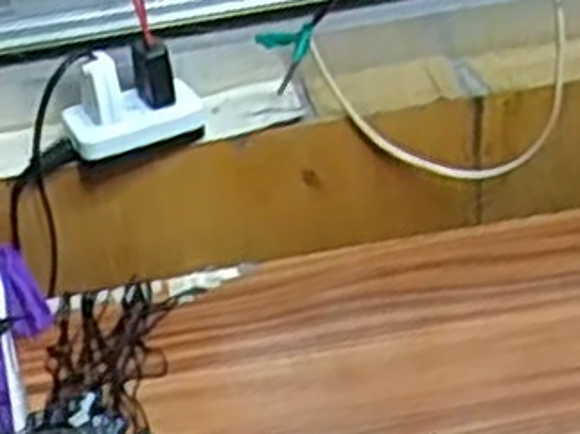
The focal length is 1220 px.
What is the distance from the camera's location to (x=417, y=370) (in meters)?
0.606

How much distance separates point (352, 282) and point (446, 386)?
0.094 metres

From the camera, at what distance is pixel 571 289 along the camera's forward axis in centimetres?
64.8

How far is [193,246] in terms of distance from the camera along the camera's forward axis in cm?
70.1

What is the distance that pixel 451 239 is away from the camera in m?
0.686

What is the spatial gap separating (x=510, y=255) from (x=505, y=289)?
2.7 cm

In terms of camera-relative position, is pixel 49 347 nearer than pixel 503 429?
No

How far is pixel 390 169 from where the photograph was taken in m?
0.689

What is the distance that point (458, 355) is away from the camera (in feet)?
2.008

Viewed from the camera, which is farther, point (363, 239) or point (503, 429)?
point (363, 239)

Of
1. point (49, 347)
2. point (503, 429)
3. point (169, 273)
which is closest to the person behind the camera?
point (503, 429)

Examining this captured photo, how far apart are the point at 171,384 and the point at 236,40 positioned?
0.207m

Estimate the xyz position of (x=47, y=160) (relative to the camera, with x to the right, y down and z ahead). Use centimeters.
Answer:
(-12.9, -3.0, 63.9)

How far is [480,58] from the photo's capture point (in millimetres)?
708

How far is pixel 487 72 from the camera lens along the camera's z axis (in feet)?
2.286

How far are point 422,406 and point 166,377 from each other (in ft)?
0.418

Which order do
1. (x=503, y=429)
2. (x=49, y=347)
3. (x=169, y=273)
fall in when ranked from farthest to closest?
1. (x=169, y=273)
2. (x=49, y=347)
3. (x=503, y=429)

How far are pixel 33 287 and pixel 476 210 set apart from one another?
0.259 m

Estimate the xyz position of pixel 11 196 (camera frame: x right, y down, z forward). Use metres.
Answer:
(-0.149, -0.011, 0.642)

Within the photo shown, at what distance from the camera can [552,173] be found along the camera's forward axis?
71.7 centimetres

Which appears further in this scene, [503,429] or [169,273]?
[169,273]

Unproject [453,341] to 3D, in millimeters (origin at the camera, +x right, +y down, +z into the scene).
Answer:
(81, 62, 620)

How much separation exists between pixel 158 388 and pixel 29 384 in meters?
0.067
